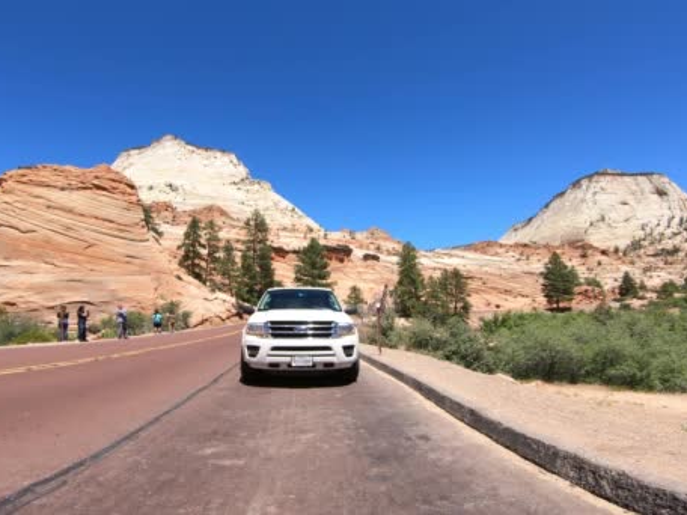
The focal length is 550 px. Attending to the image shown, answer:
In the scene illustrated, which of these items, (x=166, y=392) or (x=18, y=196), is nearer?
(x=166, y=392)

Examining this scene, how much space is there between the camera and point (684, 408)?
11.8 meters

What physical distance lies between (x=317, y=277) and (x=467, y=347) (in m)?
58.7

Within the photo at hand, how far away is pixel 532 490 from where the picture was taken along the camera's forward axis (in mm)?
4393

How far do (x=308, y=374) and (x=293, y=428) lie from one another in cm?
550

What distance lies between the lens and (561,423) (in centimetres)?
636

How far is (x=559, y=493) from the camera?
14.3ft

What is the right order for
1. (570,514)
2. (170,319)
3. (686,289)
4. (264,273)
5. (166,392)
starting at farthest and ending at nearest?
(264,273)
(686,289)
(170,319)
(166,392)
(570,514)

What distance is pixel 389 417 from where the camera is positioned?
736 centimetres

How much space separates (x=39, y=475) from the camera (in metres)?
4.48

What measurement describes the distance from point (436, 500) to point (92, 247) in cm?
4307

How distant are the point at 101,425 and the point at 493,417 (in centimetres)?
460

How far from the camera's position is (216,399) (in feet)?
28.3

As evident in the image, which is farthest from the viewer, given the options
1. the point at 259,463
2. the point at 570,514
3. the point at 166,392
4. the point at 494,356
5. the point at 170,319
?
the point at 170,319

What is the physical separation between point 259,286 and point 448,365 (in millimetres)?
66218

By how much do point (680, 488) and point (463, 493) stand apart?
143 cm

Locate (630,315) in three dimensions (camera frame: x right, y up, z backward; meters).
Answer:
(16.58, -3.36, -32.86)

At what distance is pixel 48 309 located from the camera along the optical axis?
118ft

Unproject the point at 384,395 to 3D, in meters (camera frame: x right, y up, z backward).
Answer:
(0.69, -2.33, -9.41)

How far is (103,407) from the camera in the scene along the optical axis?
7770mm

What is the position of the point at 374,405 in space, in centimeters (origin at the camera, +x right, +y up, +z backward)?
(46, -222, -830)

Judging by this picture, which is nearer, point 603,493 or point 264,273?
point 603,493

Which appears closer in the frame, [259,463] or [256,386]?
[259,463]
